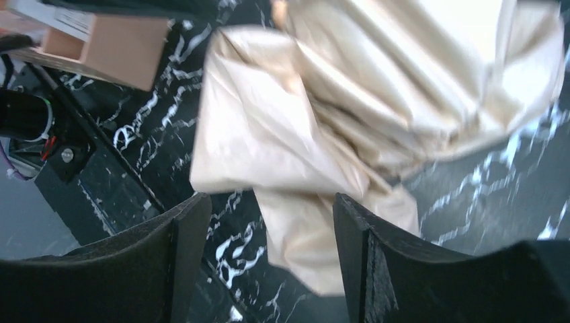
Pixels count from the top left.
- additional distance the surface at x=33, y=64 beyond the surface at x=396, y=105: 27.7 centimetres
- distance from camera to the surface at x=297, y=127: 17.8 centimetres
- camera-to-surface at x=354, y=163 distance: 20.3 centimetres
- the surface at x=437, y=40 depth estimate: 14.8 centimetres
- Euclidean distance the surface at x=410, y=17 to the surface at x=297, y=127: 8.4 centimetres
- estimated depth of the surface at x=128, y=239: 8.5 centimetres
